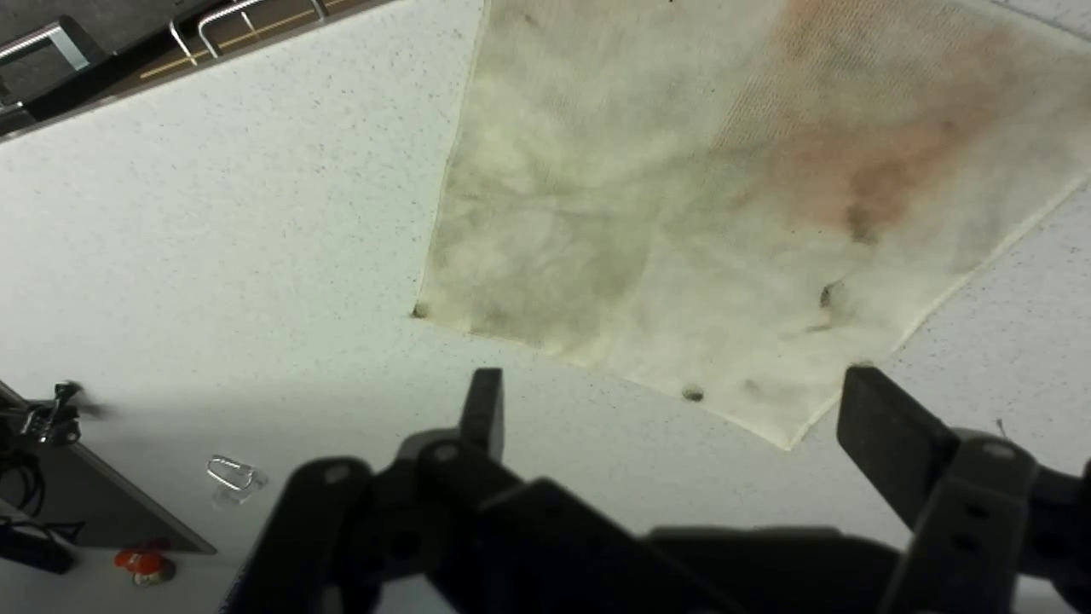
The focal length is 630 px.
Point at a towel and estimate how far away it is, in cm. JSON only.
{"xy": [682, 188], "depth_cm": 33.9}
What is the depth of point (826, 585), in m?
0.09
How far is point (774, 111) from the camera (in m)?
0.30
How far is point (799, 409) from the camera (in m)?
0.43
